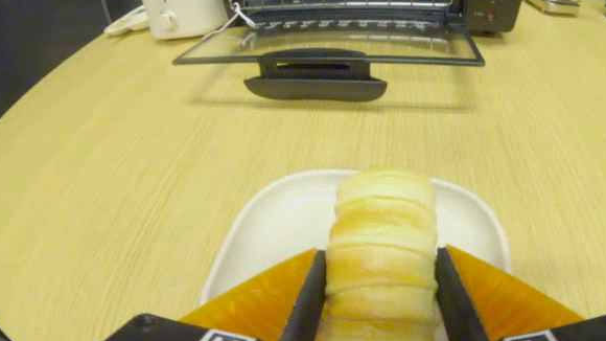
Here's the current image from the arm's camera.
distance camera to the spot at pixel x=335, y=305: 12.4cm
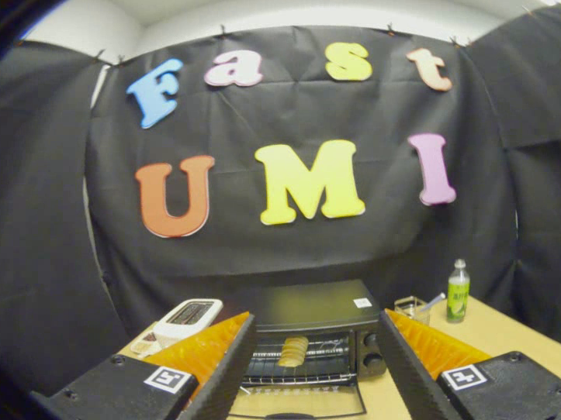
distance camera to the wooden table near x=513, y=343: 30.1cm
